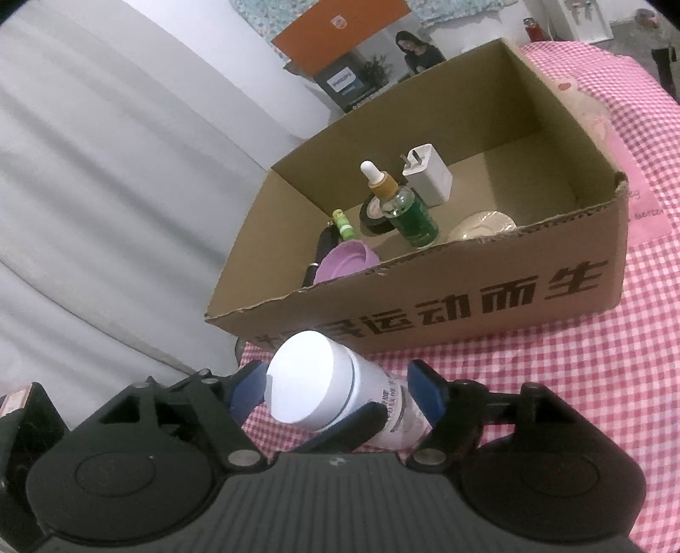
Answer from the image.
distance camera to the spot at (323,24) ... 769 millimetres
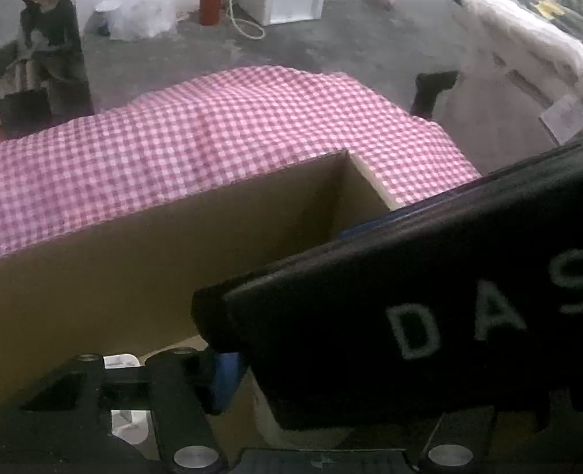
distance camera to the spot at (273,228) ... 205 millimetres
